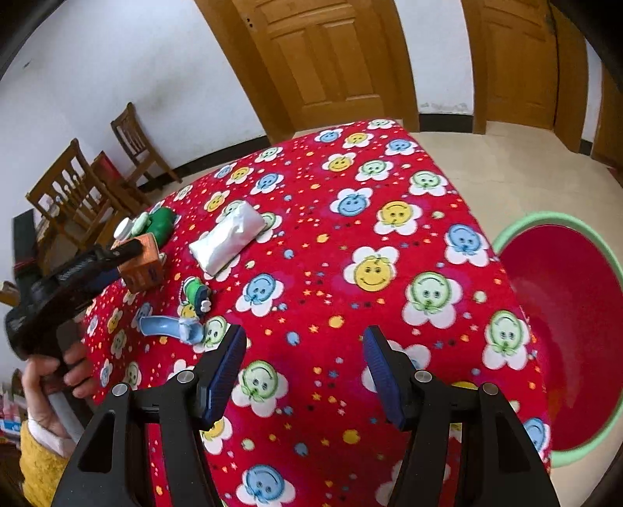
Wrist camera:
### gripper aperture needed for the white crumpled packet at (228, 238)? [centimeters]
3.3 cm

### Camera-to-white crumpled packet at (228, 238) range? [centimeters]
20.0 cm

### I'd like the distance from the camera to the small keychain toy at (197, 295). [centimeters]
18.4 cm

